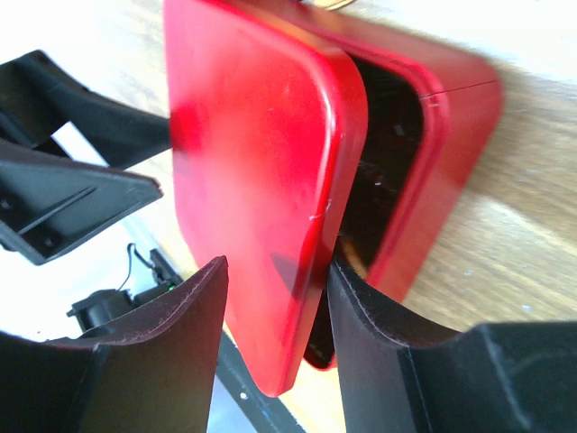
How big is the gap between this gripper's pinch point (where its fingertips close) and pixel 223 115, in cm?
7.9

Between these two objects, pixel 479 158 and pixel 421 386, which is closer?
pixel 421 386

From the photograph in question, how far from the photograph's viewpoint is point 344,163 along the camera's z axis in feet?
0.36

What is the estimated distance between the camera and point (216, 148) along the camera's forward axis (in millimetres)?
189

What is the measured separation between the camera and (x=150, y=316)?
0.285 feet

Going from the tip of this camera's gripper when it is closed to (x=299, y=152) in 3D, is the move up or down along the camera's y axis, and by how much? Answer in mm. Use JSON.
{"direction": "up", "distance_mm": 42}

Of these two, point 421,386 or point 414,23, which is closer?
point 421,386

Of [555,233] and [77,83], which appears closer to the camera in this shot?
[555,233]

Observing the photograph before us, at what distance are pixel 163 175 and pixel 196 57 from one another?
1.030 feet

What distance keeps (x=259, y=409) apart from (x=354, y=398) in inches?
16.95

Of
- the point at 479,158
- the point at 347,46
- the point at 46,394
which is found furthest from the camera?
the point at 479,158

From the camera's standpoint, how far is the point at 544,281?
161 mm

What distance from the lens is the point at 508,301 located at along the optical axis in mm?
176

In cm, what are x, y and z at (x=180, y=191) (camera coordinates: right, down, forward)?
(-8.5, -2.1, 27.3)

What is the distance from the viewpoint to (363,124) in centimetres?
10.8

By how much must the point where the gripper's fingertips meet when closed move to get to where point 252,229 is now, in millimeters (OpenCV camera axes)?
(-12, -14, 19)

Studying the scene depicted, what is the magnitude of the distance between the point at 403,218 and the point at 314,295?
47 millimetres

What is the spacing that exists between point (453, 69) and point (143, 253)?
65.4 cm

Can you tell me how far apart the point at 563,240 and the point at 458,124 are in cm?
7.6

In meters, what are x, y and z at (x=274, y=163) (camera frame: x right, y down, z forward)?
(-0.006, -0.021, 0.137)

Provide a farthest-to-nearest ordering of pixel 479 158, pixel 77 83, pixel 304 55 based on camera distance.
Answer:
pixel 77 83, pixel 479 158, pixel 304 55

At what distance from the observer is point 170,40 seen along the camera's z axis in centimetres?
22.1

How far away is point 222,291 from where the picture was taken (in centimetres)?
13.8

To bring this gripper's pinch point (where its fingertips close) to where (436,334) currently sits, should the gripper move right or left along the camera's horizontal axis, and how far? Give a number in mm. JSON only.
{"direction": "right", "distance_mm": 35}

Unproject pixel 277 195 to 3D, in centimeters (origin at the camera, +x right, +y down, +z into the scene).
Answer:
(-0.5, -0.9, 14.1)

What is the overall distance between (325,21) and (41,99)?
212 mm

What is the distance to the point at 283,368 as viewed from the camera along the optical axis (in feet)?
0.56
